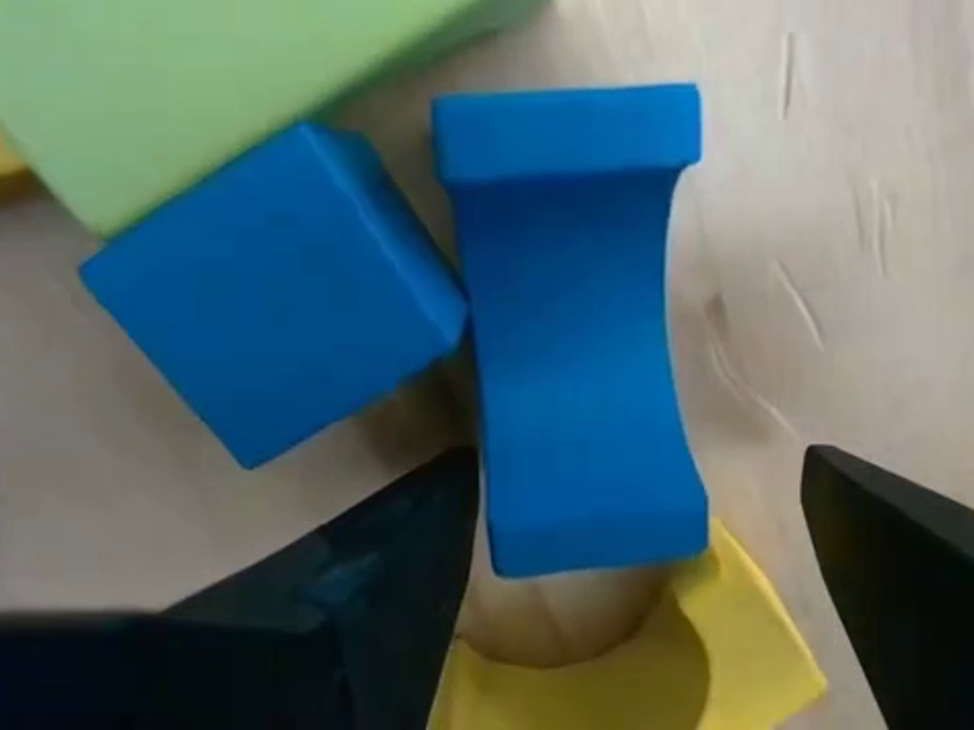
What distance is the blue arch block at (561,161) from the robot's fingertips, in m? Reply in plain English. Straight-line range from the fingertips to the blue arch block at (561,161): 0.057 metres.
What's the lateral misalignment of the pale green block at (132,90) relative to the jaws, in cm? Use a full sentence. Laterally, the pale green block at (132,90) lies away from the gripper tips by 5.5 centimetres to the left.
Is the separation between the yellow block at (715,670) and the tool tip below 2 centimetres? no
